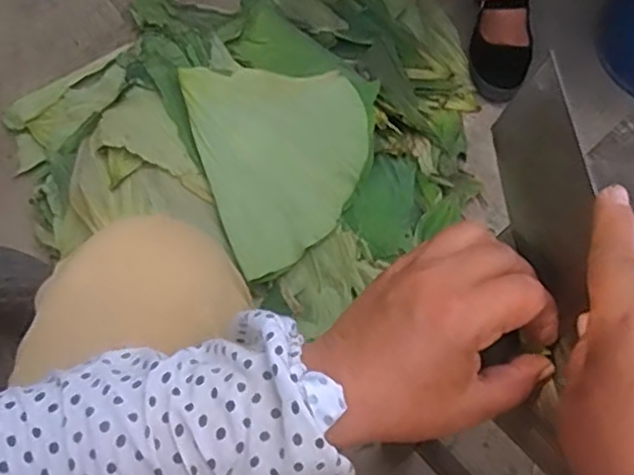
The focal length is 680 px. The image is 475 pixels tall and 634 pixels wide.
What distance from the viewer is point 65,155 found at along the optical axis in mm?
1013

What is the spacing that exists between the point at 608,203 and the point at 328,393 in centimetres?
16.5

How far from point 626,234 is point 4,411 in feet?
1.021

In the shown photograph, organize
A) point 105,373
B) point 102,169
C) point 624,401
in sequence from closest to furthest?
point 624,401 → point 105,373 → point 102,169

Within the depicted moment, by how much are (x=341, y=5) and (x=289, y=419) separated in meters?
0.920

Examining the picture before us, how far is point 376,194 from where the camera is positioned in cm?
95.4

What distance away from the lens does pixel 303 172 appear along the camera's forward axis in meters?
0.899

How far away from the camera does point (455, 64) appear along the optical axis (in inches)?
42.52

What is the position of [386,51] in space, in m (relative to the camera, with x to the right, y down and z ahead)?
(0.107, -0.287, 1.045)

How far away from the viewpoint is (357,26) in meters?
1.101

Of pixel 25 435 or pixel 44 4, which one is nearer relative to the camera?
pixel 25 435

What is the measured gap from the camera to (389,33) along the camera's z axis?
3.543 ft

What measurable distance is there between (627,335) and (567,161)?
13.1cm

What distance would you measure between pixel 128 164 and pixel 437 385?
2.195 feet

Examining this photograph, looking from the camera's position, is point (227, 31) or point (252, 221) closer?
point (252, 221)

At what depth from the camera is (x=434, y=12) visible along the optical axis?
1.132 metres

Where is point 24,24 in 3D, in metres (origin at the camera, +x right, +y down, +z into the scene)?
(-0.478, -0.347, 1.101)

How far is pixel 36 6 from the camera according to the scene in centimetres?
111.1

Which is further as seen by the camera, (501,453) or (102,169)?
(102,169)

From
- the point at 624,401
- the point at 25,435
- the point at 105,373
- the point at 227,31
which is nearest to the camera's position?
the point at 624,401

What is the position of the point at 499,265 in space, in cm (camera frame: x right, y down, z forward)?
(9.5, 1.4, 35.1)

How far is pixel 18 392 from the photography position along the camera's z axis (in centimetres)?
34.1

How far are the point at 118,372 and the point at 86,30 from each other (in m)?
0.916
